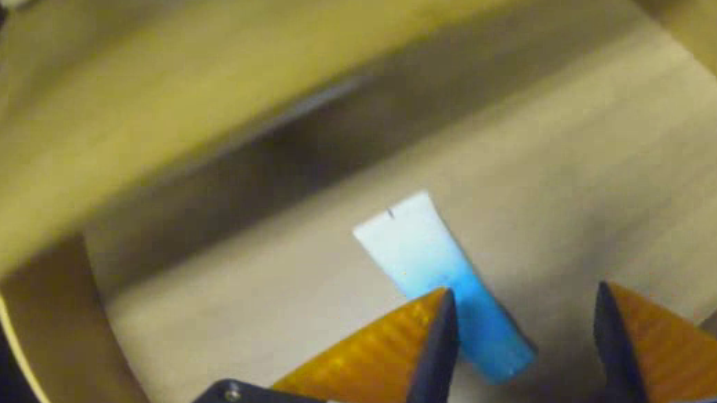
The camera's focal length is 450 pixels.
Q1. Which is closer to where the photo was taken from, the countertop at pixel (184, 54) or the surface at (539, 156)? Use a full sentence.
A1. From the camera's viewpoint, the closer of the countertop at pixel (184, 54) and the surface at (539, 156) is the countertop at pixel (184, 54).

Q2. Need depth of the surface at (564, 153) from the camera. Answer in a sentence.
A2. The distance from the camera to the surface at (564, 153) comes out to 247 millimetres.

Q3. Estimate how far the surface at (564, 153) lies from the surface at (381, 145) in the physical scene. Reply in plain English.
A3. Straight-line distance, the surface at (381, 145) to the surface at (564, 153): 111 millimetres.

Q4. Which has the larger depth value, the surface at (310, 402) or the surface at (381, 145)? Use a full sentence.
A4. Measured from the camera, the farther of the surface at (310, 402) and the surface at (381, 145) is the surface at (381, 145).

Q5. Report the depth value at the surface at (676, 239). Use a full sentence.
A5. The distance between the lens and the surface at (676, 239) is 216 millimetres.

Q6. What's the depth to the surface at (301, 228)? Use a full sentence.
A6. From the lens, the surface at (301, 228) is about 272 millimetres away.

